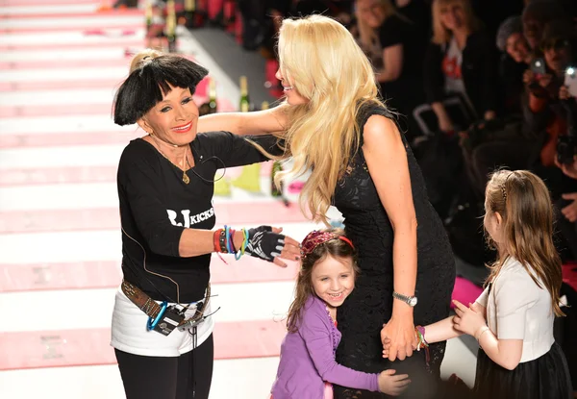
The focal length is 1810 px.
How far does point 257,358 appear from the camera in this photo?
7.82 metres

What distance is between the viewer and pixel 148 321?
501 centimetres

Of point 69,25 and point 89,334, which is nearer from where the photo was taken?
point 89,334

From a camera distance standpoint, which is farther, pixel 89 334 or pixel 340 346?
pixel 89 334

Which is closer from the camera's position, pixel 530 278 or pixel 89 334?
pixel 530 278

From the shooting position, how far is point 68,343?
8094 millimetres

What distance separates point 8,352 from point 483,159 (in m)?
2.96

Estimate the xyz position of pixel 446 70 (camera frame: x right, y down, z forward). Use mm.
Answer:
(1010, -822, 11547)

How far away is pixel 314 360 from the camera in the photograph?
17.0 feet

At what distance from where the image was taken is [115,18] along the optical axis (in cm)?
2430

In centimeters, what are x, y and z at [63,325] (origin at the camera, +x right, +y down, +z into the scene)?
(-105, 59, 846)

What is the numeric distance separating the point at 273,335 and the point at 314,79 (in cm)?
373

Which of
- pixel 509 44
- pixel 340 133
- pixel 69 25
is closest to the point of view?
pixel 340 133

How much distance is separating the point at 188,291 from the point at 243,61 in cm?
1413

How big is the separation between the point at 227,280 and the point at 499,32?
7.59 feet

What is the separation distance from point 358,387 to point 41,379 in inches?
103

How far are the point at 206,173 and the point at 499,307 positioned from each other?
90cm

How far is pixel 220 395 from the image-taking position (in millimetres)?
7164

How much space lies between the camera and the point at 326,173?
15.6ft

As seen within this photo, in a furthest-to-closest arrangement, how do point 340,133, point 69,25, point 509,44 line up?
point 69,25, point 509,44, point 340,133

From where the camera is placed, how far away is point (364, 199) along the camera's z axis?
478 cm

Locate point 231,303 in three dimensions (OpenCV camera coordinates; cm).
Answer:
(-28, 51, 894)

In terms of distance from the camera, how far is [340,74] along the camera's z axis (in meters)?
4.66
